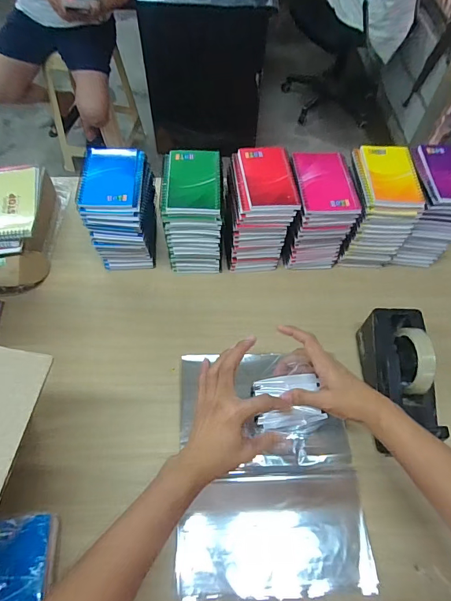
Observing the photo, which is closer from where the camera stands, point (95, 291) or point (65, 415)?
point (65, 415)

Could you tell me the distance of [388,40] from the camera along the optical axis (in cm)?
209.1

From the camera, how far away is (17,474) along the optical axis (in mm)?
520

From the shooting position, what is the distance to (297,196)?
59.5 cm

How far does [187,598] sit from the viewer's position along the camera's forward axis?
1.531ft

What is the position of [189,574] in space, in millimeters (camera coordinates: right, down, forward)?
(-46, 352, 478)

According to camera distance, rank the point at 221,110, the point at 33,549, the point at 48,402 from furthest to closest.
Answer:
the point at 221,110, the point at 48,402, the point at 33,549

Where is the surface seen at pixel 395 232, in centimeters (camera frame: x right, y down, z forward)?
(29.9, -12.0, 65.4)

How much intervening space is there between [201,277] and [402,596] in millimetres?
558

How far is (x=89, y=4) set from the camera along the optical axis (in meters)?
1.499

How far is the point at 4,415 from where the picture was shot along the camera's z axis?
30.3cm

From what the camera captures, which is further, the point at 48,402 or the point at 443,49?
the point at 443,49

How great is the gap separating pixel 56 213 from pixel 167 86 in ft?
5.684

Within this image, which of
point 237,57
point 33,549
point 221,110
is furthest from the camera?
point 221,110

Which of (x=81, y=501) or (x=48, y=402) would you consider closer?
(x=81, y=501)

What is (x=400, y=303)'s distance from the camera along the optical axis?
715mm

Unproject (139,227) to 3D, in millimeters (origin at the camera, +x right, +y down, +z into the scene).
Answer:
(-140, -119, 605)

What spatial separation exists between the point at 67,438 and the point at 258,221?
0.451m

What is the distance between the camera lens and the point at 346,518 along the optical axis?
0.520m

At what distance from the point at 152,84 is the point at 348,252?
1.976 m

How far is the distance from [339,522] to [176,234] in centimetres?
49.5

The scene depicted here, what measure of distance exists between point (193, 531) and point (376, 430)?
28.4cm

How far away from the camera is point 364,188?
609 millimetres
